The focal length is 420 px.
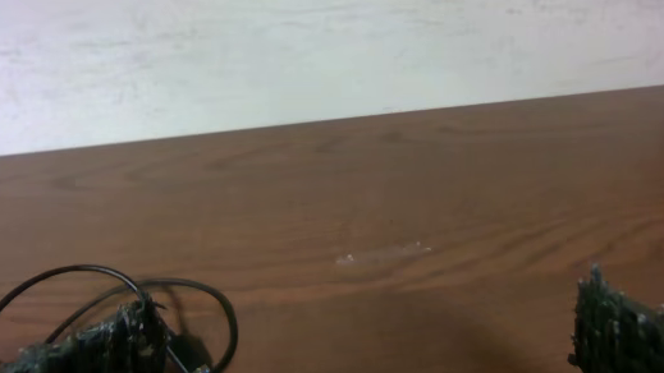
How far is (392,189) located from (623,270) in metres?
0.219

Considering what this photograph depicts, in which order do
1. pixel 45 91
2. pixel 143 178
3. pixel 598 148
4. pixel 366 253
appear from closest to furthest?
pixel 366 253 → pixel 598 148 → pixel 143 178 → pixel 45 91

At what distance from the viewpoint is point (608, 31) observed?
1.849 feet

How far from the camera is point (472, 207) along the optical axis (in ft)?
1.309

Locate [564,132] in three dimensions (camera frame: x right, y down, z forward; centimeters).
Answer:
(29.8, -7.0, 51.0)

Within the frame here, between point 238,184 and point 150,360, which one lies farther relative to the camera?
point 238,184

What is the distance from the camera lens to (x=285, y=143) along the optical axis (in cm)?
56.3

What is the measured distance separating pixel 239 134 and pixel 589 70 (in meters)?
0.526

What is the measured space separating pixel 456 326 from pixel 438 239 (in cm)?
9.5

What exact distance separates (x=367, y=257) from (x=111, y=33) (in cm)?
44.5

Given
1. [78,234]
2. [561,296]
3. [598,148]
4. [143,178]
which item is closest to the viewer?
[561,296]

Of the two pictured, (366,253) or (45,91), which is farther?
(45,91)

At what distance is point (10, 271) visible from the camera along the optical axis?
39.7 centimetres

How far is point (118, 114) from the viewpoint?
0.600 m

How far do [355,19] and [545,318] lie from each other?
42.6 centimetres

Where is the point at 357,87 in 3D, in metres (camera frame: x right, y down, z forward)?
(0.038, -0.142, 0.593)

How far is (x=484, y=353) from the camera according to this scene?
0.266 meters

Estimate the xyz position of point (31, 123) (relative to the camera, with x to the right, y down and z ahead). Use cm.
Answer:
(-41.9, -8.9, 60.2)

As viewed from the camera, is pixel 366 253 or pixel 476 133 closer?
pixel 366 253

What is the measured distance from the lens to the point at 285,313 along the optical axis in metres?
0.316

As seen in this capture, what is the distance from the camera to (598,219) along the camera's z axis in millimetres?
363

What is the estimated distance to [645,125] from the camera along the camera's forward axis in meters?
0.504

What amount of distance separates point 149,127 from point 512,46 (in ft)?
1.746
